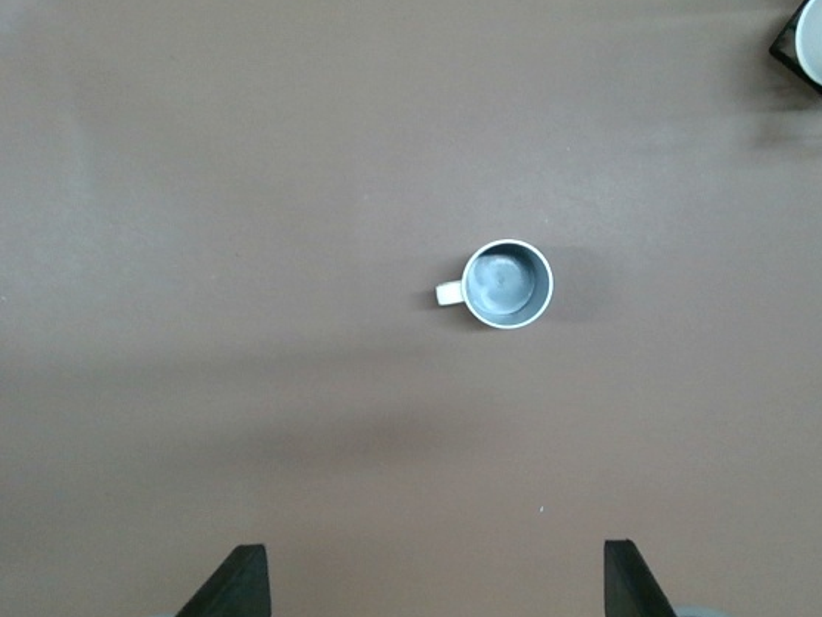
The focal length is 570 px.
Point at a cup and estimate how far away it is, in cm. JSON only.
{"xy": [506, 285], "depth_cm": 61.0}
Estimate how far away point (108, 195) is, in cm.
59.5
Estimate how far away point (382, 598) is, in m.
0.67
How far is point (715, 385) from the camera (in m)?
0.64
